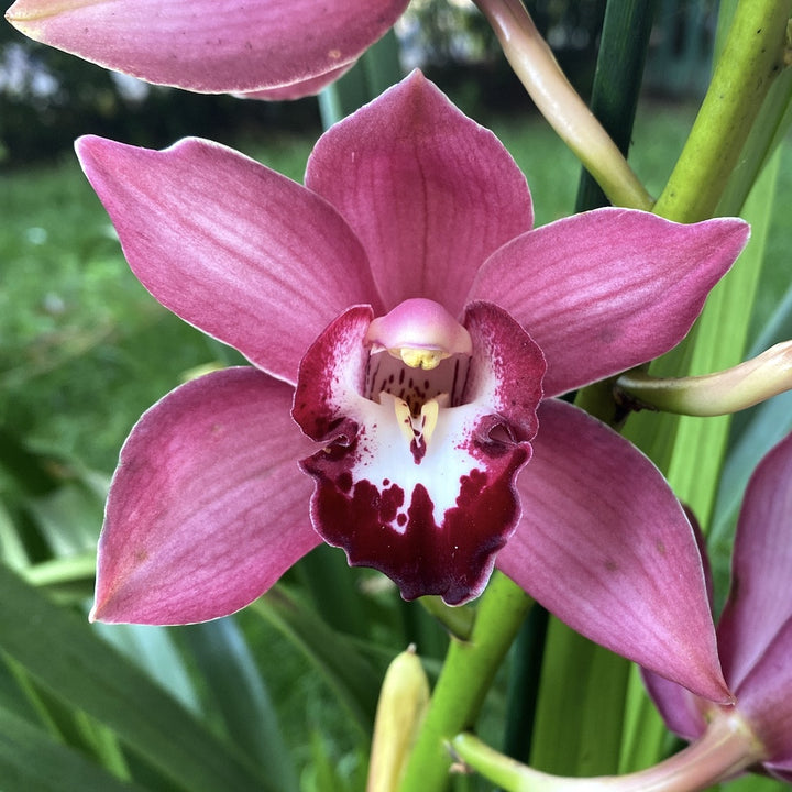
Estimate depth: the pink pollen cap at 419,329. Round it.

~0.19 meters

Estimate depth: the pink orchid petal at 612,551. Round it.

~0.19 meters

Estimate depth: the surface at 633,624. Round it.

~0.19 meters

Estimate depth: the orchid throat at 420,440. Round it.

~0.20 meters

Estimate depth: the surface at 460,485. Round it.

~0.19 meters

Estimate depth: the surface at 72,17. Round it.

~0.17 meters

